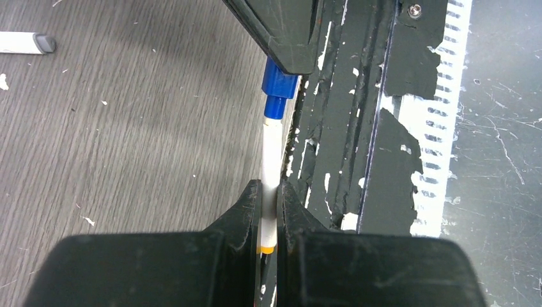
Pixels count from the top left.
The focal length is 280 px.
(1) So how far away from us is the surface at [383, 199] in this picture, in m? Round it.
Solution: 0.20
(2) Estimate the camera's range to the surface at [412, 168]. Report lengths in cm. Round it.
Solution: 21
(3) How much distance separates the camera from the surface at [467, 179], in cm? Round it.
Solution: 22
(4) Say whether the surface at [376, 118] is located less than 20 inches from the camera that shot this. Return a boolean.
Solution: True
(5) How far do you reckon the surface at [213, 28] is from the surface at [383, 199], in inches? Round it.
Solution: 7
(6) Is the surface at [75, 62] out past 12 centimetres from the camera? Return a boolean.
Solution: True
